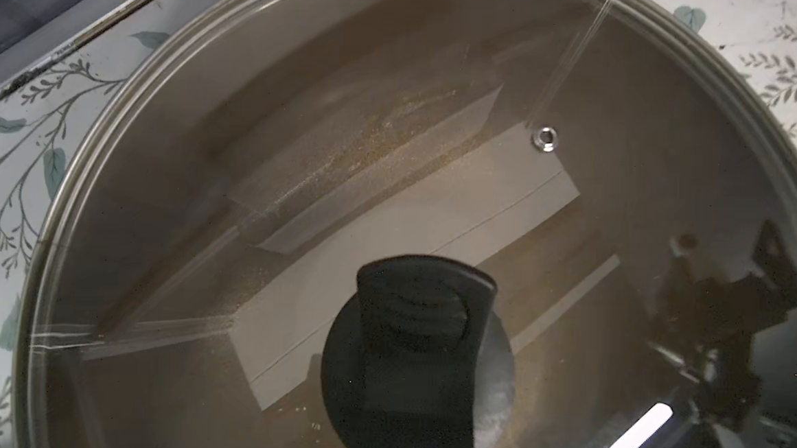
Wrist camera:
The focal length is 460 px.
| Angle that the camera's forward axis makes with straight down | 7 deg |
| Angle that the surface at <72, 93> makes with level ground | 0 deg |
